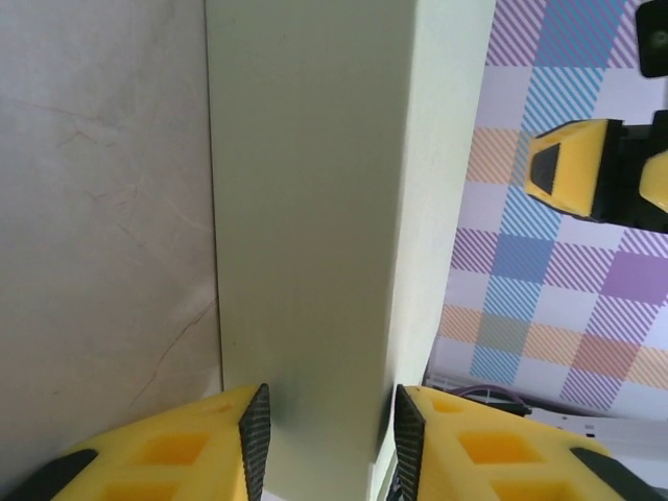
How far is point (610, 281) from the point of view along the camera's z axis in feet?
2.146

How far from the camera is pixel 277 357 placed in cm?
9.0

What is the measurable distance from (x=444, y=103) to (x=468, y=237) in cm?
66.2

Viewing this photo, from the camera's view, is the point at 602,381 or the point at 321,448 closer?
the point at 321,448

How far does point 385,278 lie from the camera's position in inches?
2.90

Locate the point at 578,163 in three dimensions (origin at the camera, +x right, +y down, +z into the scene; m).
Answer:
(0.146, -0.051, 0.236)

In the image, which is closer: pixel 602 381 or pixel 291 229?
pixel 291 229

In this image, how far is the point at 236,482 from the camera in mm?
63

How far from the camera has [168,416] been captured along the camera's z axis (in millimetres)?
72

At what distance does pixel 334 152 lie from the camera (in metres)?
0.070

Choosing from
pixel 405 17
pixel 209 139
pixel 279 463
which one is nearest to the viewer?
pixel 405 17

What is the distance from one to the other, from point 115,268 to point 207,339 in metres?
0.033

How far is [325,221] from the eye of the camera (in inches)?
2.94

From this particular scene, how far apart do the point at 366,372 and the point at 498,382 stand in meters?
0.857

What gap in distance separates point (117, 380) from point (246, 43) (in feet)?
0.205

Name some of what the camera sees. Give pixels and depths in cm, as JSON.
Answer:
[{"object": "box", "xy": [314, 209], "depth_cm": 7.5}]

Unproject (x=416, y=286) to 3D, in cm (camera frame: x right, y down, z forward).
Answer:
(2.2, 0.9, 10.2)

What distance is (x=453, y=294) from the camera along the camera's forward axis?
78.0cm
